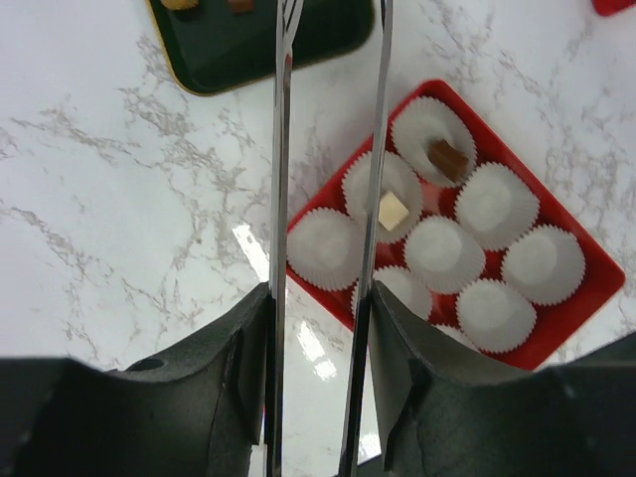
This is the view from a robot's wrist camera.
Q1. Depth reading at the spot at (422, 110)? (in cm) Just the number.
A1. 33.6

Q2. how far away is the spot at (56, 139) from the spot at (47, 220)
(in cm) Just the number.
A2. 7.8

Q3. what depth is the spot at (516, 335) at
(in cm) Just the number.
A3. 37.6

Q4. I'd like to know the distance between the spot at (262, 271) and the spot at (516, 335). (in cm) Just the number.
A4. 25.5

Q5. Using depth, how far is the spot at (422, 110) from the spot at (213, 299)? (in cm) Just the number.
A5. 26.7

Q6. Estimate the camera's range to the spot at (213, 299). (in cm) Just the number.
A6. 39.1

